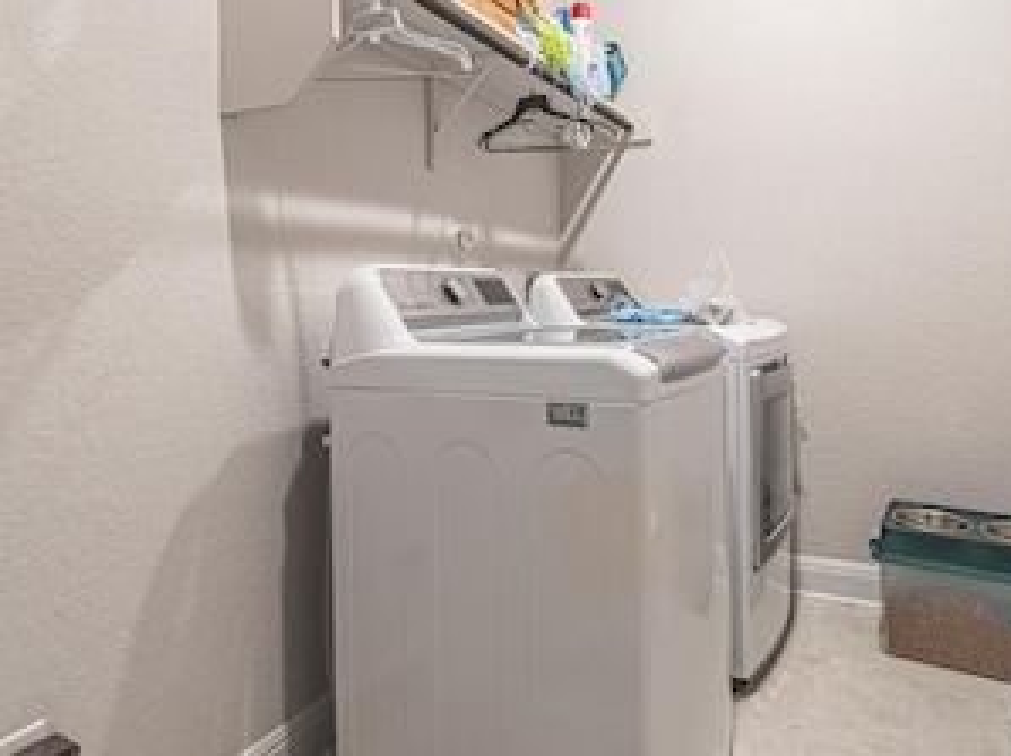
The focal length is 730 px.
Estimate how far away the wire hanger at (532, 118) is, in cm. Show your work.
Edges: (478, 136), (594, 132)
Real size ≈ 36.9 cm
Apparent size = sqrt((594 - 478)^2 + (136 - 132)^2) = 116 px
Depth = focal length * real size / apparent size = 730 * 36.9 / 116 = 232.2 cm
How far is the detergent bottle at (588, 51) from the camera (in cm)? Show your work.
Edges: (581, 1), (590, 101)
Real size ≈ 32.8 cm
Apparent size = sqrt((590 - 581)^2 + (101 - 1)^2) = 100 px
Depth = focal length * real size / apparent size = 730 * 32.8 / 100 = 239.4 cm
